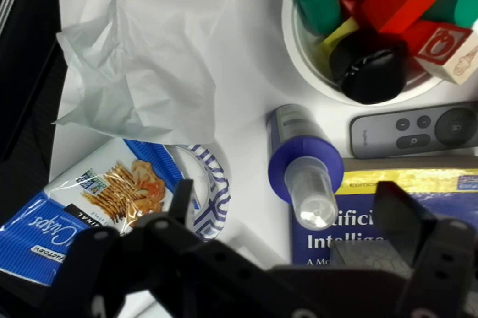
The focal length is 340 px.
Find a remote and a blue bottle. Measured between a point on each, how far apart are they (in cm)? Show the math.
Remote: pixel (425, 128), depth ≈ 33.3 cm
Blue bottle: pixel (299, 144), depth ≈ 22.4 cm
Gap in the image plane ≈ 15.2 cm
Depth gap = 33.3 − 22.4 = 10.9 cm
Straight-line distance = √(gap in the image plane² + depth gap²) = √(15.2² + 10.9²) = 18.7 cm
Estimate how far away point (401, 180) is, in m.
0.315
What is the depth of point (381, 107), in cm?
33.5
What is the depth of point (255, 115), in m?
0.353
